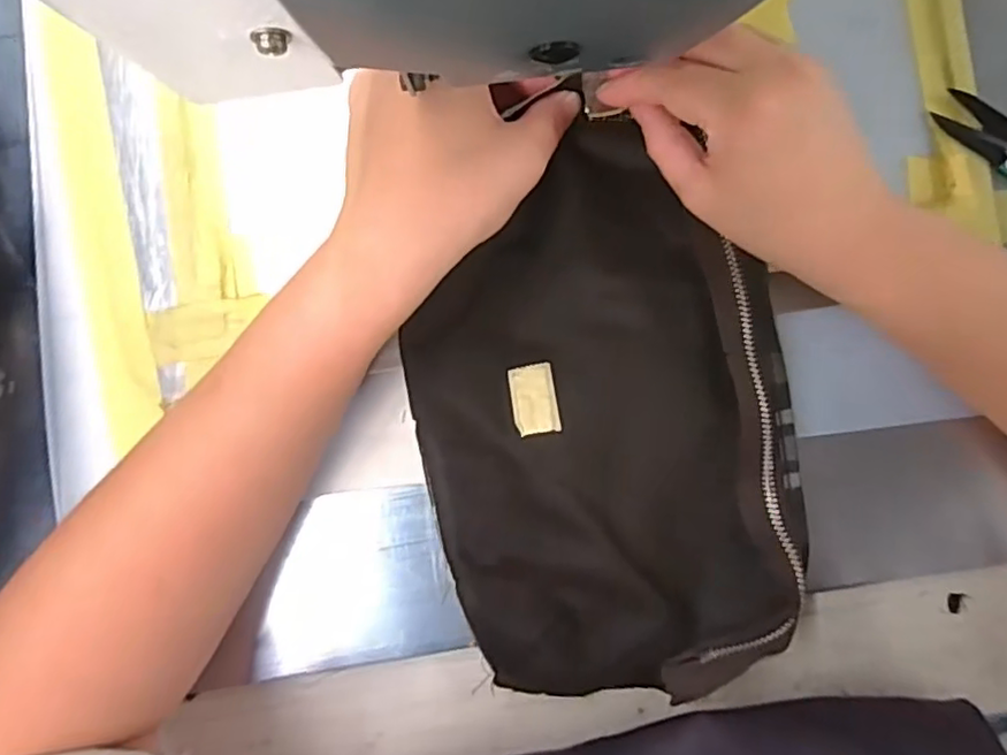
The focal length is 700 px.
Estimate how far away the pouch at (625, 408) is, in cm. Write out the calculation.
Endpoints: (575, 116), (679, 701)
Real span ≈ 25.3 cm
Span in pixels = sqrt((679 - 575)^2 + (701 - 116)^2) = 594 px
Distance = focal length * real span / span in pixels = 700 * 25.3 / 594 = 29.8 cm
